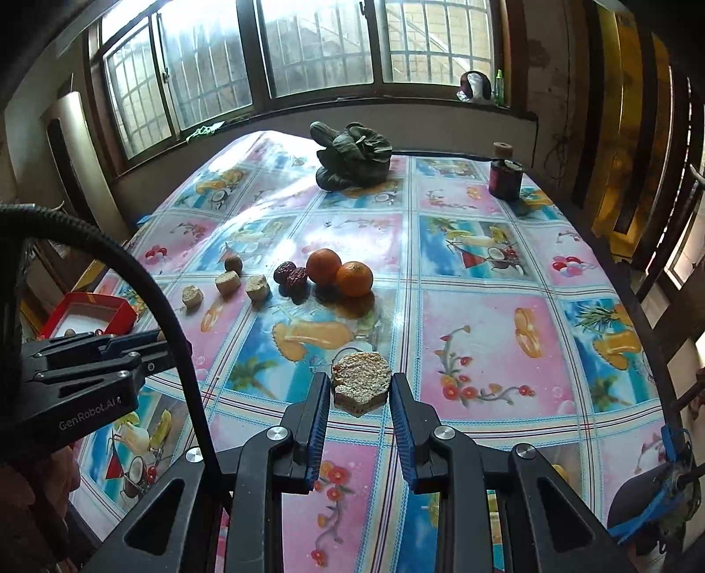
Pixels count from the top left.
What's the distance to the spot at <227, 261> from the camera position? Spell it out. twenty-nine centimetres
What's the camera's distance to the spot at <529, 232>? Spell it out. thirty centimetres
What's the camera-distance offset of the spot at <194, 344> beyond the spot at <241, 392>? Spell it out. four centimetres
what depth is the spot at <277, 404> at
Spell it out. nineteen centimetres
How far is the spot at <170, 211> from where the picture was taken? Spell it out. forty centimetres
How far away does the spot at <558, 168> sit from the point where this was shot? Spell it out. ninety-seven centimetres
